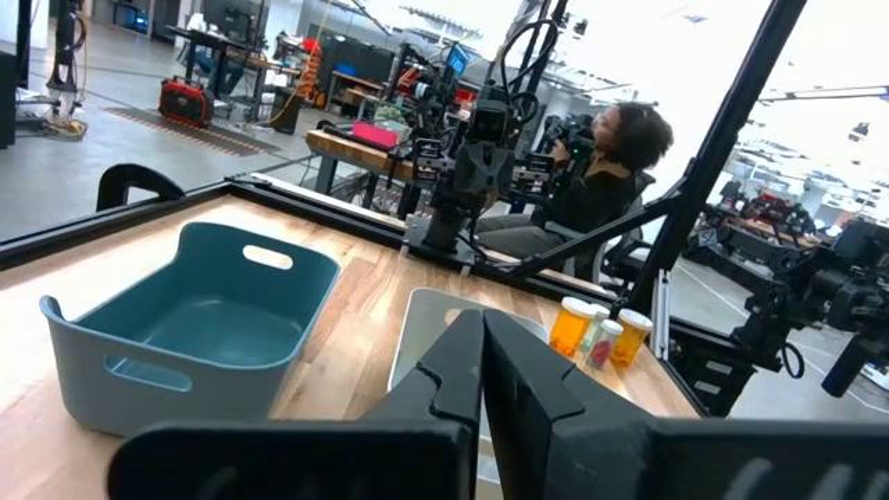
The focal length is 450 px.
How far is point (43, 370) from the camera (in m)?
0.306
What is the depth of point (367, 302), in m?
0.561
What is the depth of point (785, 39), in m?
0.699
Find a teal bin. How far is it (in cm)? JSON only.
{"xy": [195, 342], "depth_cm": 38.0}
